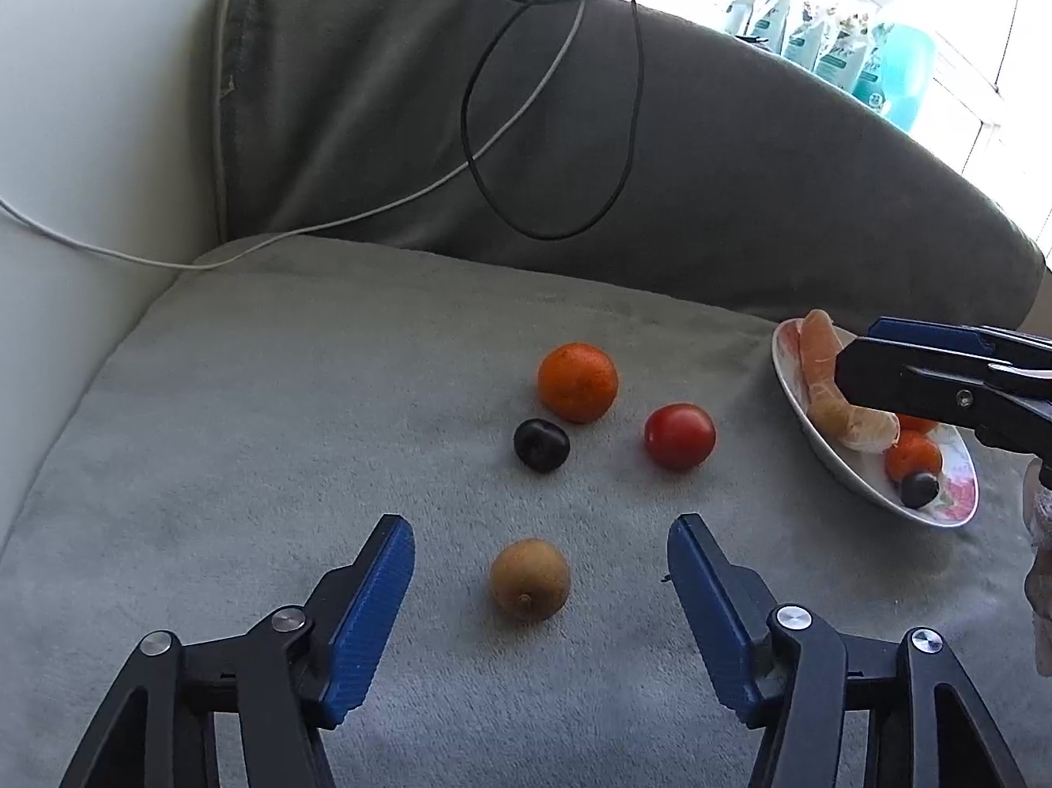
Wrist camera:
Operator: Printing this photo line by line beginning at the top, would the dark plum start printing later than the kiwi?
[A] yes
[B] no
Robot: [B]
Operator: Cutting the print down the middle and keeping only the left piece, would you still have most of the plate near column 828, row 452?
[A] yes
[B] no
Robot: [B]
Operator: Applying a synthetic depth-of-field filter focused right near the lens, which would lose less detail, the tomato near column 680, row 435 or the kiwi?
[A] the tomato
[B] the kiwi
Robot: [B]
Operator: Would the tangerine near column 577, row 381 take up more of the picture if it were relocated to the kiwi's position?
[A] no
[B] yes
Robot: [B]
